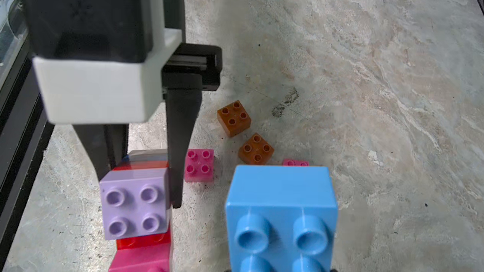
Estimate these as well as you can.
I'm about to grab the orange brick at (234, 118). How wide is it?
The span of the orange brick at (234, 118) from edge to edge is 0.034 m.

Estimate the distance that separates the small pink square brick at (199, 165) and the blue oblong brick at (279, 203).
The segment joining the small pink square brick at (199, 165) and the blue oblong brick at (279, 203) has a length of 0.229 m.

